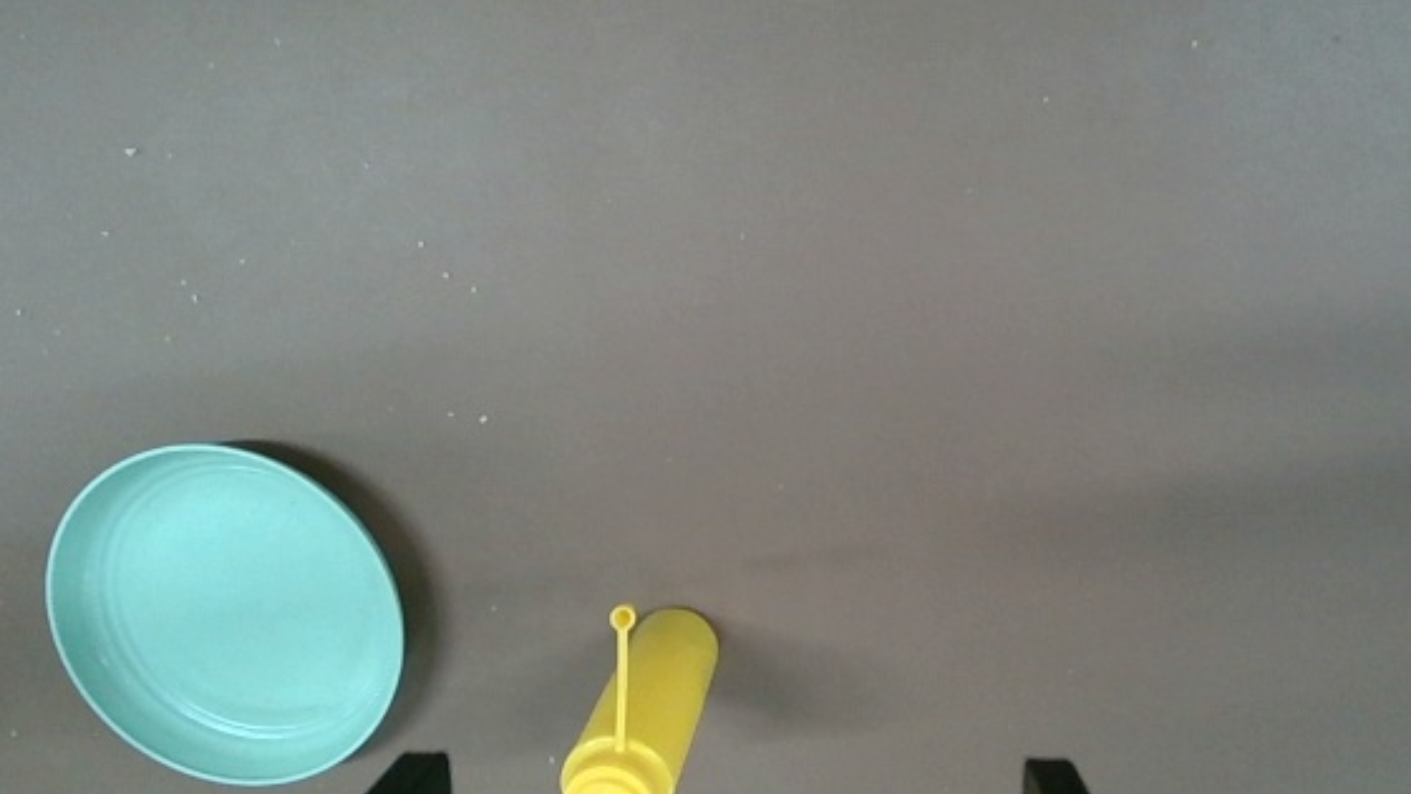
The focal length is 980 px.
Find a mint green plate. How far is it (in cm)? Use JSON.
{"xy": [220, 598], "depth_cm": 54.3}
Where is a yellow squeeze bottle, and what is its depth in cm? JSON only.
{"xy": [618, 775], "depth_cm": 25.8}
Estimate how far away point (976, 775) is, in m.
0.542
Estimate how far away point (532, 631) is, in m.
0.541
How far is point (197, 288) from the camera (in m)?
0.511
